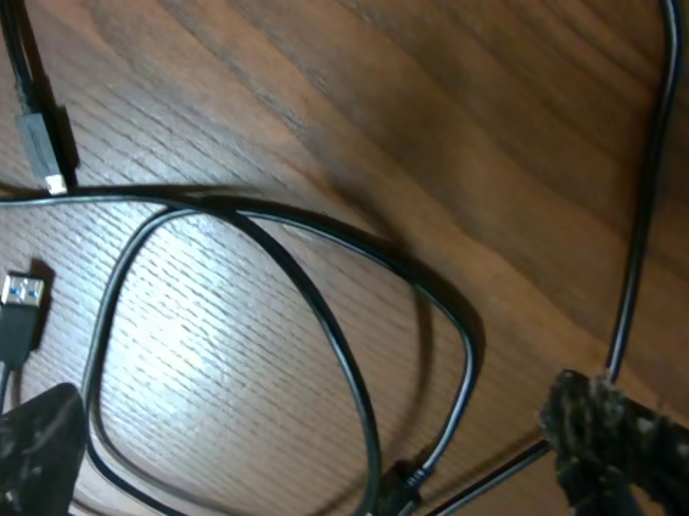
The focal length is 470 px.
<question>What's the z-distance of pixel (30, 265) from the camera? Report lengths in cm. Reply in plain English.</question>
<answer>The distance between the lens and pixel (30, 265) is 16.8 cm.</answer>
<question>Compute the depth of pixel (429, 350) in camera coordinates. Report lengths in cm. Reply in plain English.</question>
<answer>In this image, the depth of pixel (429, 350) is roughly 17.0 cm.</answer>
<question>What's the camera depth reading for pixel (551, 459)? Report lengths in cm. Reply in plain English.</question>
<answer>Measured from the camera, pixel (551, 459) is 18.3 cm away.</answer>
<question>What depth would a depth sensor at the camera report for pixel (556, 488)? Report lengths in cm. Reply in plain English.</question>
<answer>The z-distance from the camera to pixel (556, 488) is 18.7 cm.</answer>
